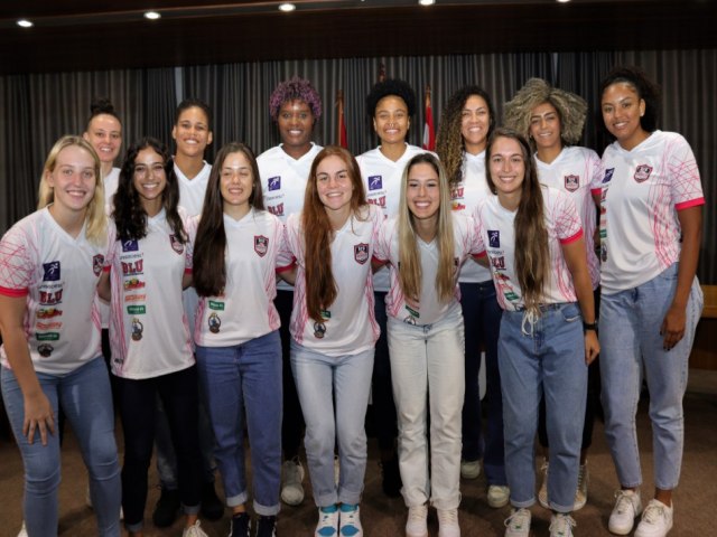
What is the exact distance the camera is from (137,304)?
240 cm

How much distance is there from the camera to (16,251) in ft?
6.72

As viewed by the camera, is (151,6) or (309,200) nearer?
(309,200)

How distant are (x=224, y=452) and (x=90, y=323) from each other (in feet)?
2.55

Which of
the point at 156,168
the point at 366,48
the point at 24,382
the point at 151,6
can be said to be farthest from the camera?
the point at 366,48

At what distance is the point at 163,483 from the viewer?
2965mm

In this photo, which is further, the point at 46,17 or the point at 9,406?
the point at 46,17

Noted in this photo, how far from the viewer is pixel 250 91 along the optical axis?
6.06m

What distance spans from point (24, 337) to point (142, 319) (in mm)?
441

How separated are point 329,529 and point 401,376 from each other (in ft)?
2.36

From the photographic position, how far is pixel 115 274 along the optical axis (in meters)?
2.41

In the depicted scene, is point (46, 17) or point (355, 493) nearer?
point (355, 493)

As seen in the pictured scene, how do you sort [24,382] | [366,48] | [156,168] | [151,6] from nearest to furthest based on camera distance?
[24,382] → [156,168] → [151,6] → [366,48]

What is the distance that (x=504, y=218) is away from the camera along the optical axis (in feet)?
8.27

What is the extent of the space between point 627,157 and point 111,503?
255cm

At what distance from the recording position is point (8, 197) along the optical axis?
651 cm

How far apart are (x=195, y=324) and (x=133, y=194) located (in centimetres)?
59

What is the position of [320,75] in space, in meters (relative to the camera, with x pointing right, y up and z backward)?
(-0.36, 1.86, -5.96)

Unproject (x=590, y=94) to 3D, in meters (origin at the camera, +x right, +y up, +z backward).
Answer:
(2.16, 1.62, -5.75)

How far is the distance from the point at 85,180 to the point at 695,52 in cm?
566

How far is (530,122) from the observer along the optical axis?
3.12 metres

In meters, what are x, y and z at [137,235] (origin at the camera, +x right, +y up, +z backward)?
(-0.87, 0.13, -2.43)

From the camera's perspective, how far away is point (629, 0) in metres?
4.34
